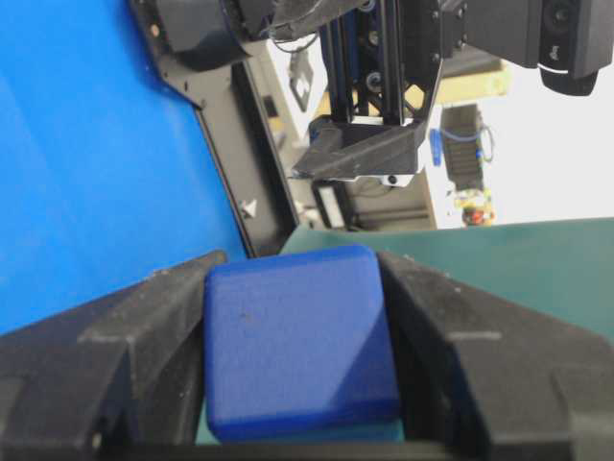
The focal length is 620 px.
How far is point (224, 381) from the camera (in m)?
0.109
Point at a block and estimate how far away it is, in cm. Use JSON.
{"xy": [300, 341], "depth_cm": 11.3}
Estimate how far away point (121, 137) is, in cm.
60.5
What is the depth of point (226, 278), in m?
0.123
